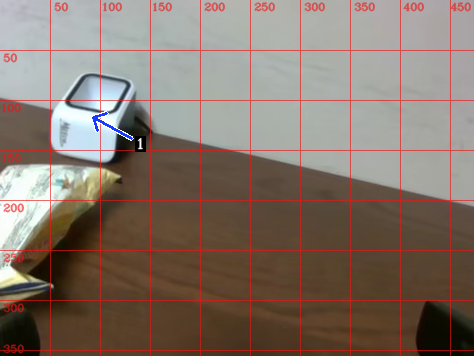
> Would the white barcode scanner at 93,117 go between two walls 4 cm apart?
Nope
